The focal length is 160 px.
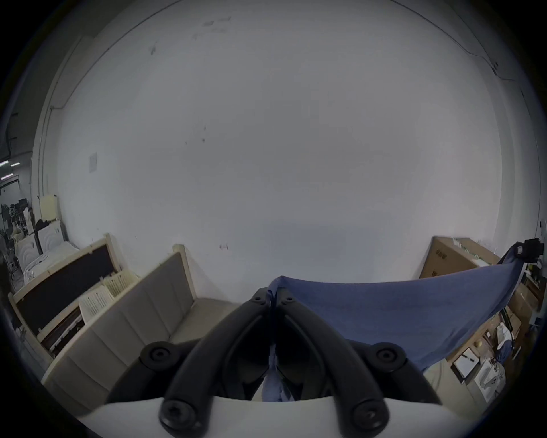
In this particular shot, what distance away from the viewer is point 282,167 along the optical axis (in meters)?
0.68

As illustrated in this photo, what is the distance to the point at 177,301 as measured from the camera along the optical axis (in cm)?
71.8

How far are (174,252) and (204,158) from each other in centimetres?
52.7

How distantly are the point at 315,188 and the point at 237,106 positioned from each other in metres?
0.52

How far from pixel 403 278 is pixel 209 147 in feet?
4.36

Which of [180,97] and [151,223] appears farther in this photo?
[151,223]

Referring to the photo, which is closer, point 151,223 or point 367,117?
point 367,117

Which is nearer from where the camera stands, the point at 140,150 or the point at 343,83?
the point at 343,83

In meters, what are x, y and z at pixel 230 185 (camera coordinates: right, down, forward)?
(-0.198, -0.158, 0.720)

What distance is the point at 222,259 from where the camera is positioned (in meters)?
0.83

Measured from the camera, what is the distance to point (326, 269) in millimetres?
788

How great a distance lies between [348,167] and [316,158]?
0.15 m

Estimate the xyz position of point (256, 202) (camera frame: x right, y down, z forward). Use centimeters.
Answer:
(-7.9, -7.9, 73.0)

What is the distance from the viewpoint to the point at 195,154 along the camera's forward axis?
0.69m

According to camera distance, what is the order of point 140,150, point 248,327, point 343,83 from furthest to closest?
point 140,150 > point 343,83 > point 248,327

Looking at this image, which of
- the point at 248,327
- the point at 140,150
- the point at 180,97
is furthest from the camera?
the point at 140,150

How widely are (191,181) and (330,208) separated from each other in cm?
68.8

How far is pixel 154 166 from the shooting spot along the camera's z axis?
729 millimetres

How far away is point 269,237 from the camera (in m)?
0.77

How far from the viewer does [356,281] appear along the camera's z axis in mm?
792

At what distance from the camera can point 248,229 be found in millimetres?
770

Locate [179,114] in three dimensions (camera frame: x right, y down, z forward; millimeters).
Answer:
(-499, -556, 640)

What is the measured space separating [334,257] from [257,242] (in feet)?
1.29
